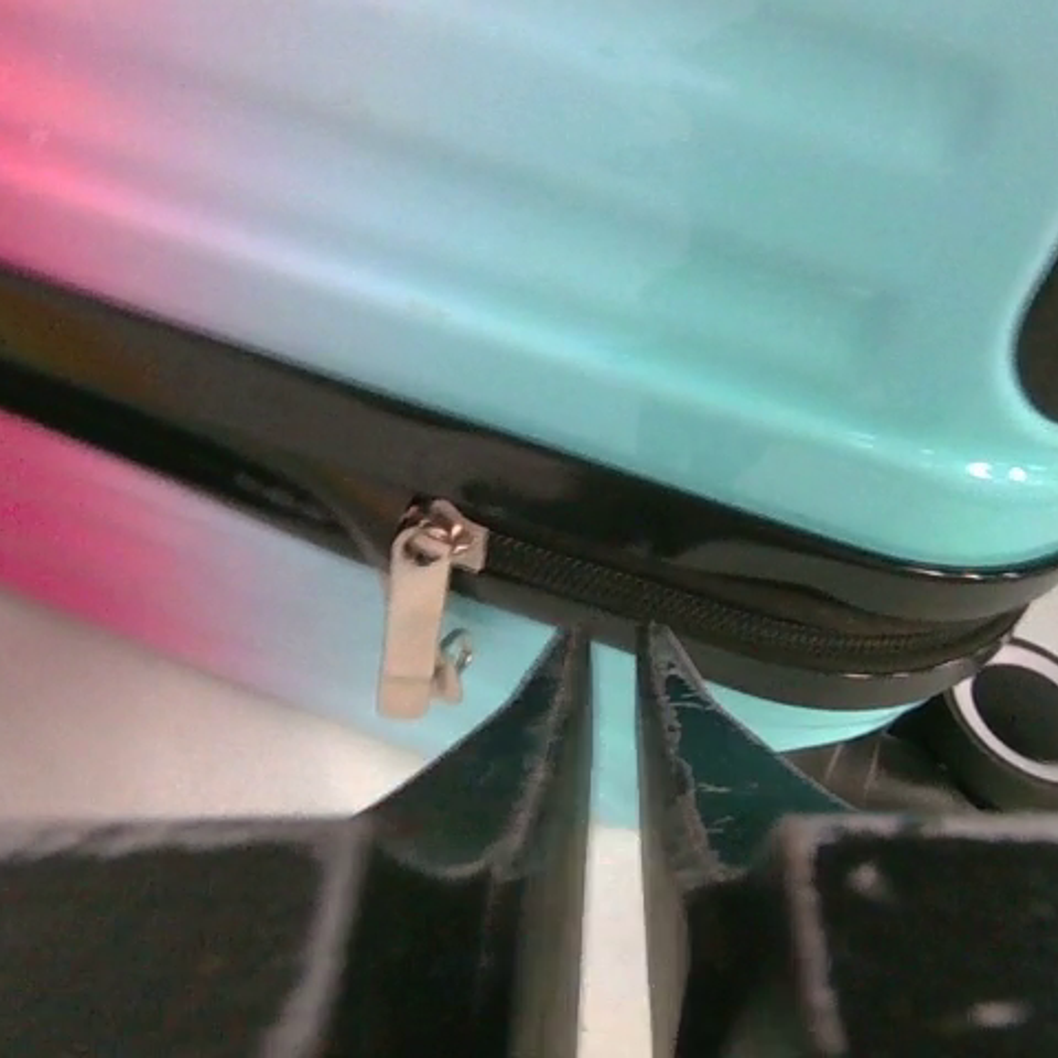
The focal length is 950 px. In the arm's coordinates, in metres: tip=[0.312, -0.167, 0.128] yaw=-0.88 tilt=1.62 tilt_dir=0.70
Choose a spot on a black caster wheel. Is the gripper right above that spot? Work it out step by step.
Black caster wheel: pixel (1023, 732)
Spot straight below the gripper: (523, 924)
Error right in the image ≈ 0.136 m
Error up in the image ≈ 0.050 m
Image right, in the arm's axes = (cos(yaw), sin(yaw)) = (cos(-0.88), sin(-0.88)) = (0.637, -0.771)
Image up, in the arm's axes = (-sin(yaw), cos(yaw)) = (0.771, 0.637)
Move = error right × image right + error up × image up = 0.136 × (0.637, -0.771) + 0.050 × (0.771, 0.637) = (0.125, -0.073) m
Goal = tip + move = (0.312, -0.167) + (0.125, -0.073) = (0.437, -0.240) m
Distance to move = √(0.125² + (-0.073)²) = 0.145 m
Lined up (within 0.02 m)? 0.145 ≥ 0.02, so no
